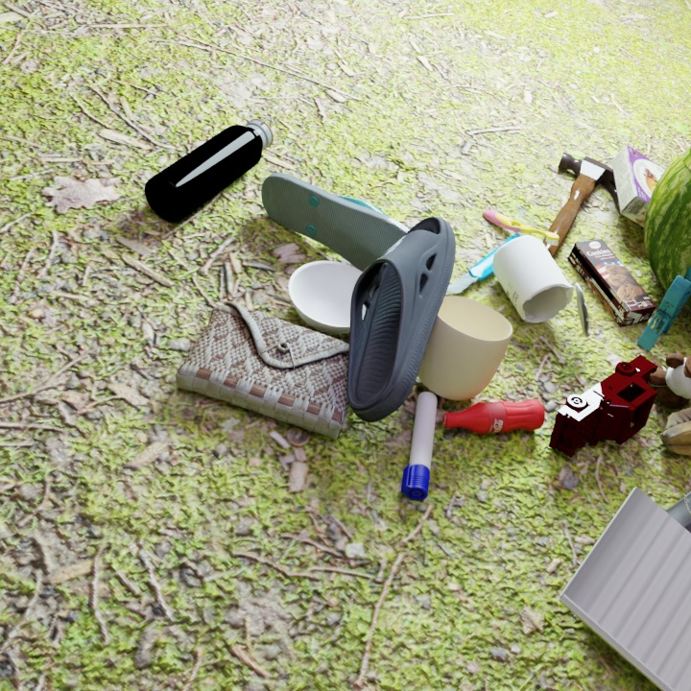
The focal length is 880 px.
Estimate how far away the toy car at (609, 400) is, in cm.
104.4
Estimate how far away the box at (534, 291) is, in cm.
114.8
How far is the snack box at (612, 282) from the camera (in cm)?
124.9
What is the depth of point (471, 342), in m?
0.972
